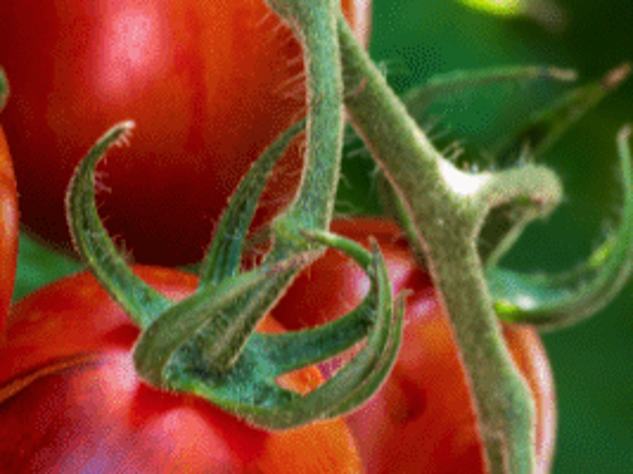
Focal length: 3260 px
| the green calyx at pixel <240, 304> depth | 24.3 cm |
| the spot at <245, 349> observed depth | 24.7 cm |
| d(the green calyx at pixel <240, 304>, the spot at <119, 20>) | 3.2 cm |
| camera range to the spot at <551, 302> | 27.0 cm |
